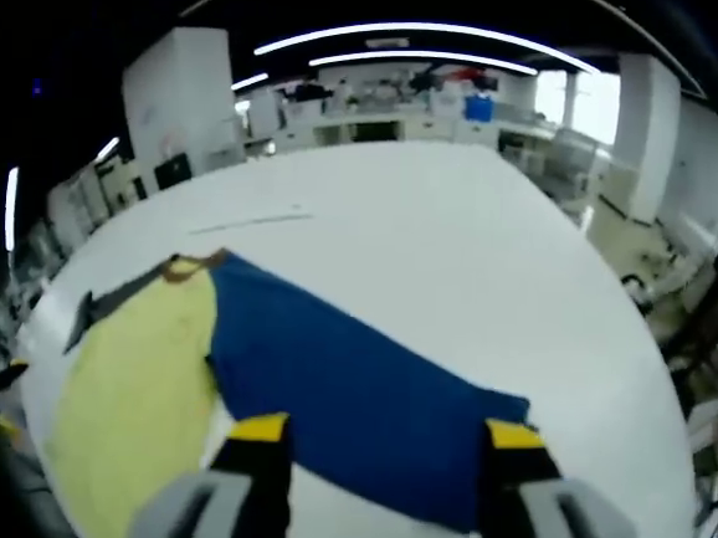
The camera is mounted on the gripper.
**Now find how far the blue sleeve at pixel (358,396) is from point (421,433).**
4.9 centimetres

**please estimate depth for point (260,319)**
23.2 centimetres

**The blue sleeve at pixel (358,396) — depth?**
16.0 centimetres

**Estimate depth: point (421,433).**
13.3 centimetres

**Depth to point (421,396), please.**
15.5 centimetres

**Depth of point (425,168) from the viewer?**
56.1 centimetres

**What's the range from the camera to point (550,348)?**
16.9 centimetres

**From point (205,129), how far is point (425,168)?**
282.8 centimetres

